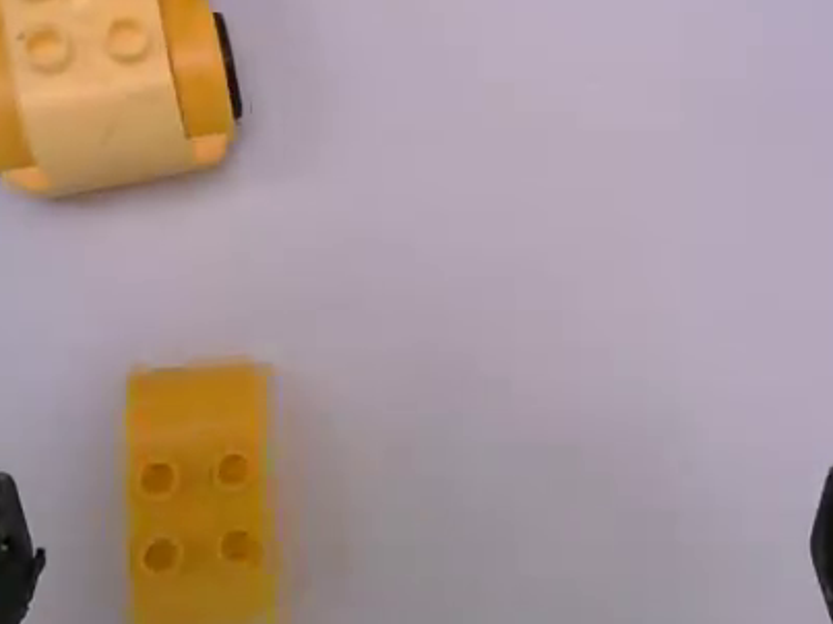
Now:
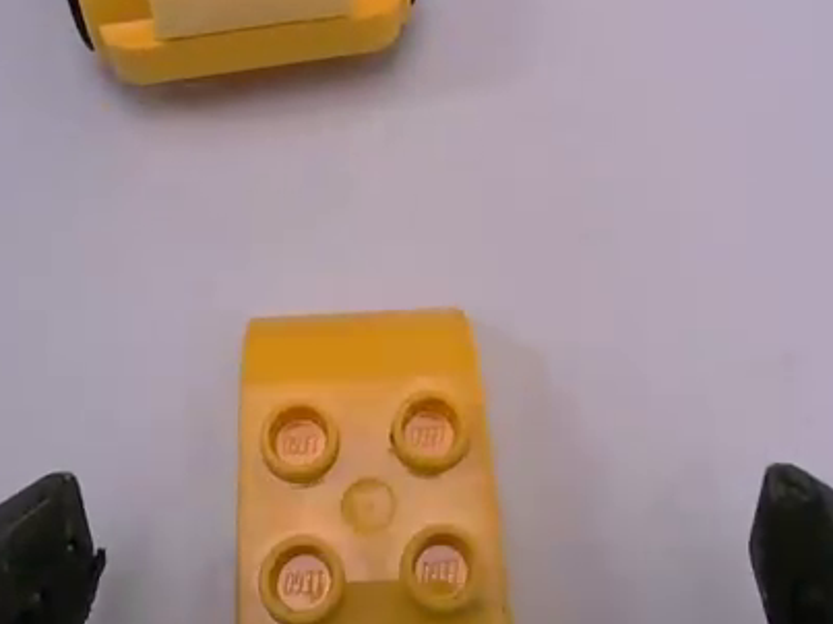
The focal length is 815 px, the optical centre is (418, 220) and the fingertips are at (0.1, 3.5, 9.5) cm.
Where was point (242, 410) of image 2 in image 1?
[125, 447]
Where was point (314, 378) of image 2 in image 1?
[169, 426]
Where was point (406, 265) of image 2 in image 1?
[234, 314]
